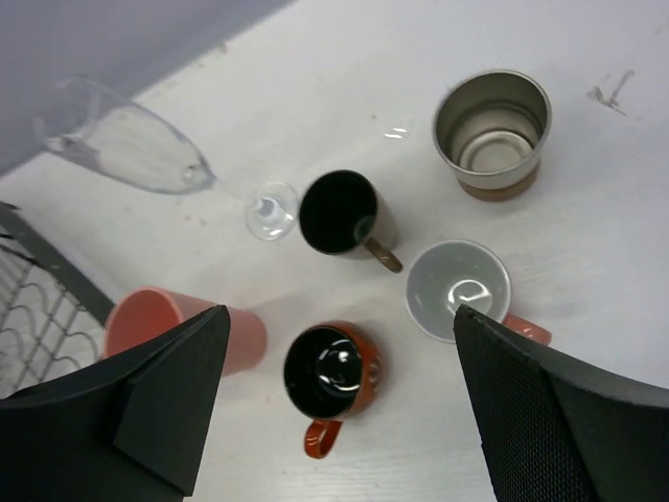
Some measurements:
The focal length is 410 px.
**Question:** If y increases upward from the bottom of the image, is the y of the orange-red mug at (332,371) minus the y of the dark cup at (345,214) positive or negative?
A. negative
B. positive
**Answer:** A.

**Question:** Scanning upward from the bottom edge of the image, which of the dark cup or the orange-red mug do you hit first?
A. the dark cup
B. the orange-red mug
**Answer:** B.

